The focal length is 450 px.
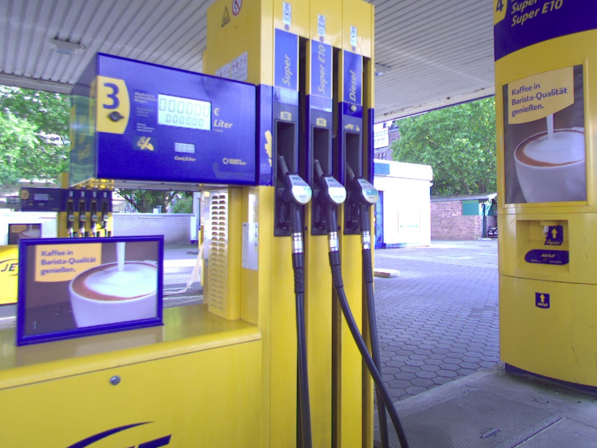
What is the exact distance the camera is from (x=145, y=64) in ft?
4.05

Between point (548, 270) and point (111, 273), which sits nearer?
point (111, 273)

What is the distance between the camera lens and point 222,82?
1.37 m

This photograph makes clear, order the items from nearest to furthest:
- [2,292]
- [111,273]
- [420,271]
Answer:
[2,292], [111,273], [420,271]

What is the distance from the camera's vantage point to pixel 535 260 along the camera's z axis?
16.7 metres

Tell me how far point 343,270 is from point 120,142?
9465 mm

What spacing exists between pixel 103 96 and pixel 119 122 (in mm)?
142

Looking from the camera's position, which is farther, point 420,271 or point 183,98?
point 420,271

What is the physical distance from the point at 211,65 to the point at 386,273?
33.5ft

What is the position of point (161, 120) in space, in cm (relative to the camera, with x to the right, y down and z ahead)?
(-37, -27, 126)

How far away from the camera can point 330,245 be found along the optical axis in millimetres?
10447

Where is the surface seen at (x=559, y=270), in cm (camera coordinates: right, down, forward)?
(822, 141, 1335)

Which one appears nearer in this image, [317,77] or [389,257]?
[317,77]

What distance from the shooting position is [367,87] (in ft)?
5.63

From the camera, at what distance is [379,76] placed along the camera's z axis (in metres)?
1.71

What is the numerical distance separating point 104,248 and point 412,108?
9.20 metres

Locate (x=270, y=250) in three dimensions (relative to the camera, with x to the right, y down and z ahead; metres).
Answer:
(-1.25, 1.16, 21.00)

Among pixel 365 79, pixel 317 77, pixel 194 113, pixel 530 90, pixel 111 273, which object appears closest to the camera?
pixel 194 113

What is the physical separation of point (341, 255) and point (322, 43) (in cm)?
922

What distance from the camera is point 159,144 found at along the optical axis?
4.76ft

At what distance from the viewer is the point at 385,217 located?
23.2m

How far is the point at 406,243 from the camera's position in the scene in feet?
78.6

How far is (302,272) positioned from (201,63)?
36.0 feet
